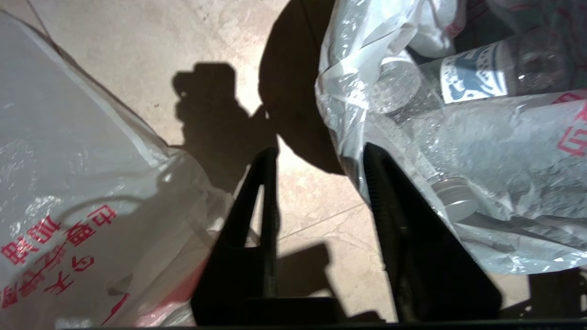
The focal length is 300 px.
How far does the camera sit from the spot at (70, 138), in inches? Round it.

approx. 12 inches

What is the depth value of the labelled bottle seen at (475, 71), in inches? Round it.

approx. 10 inches

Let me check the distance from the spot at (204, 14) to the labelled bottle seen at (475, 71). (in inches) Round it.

approx. 12 inches

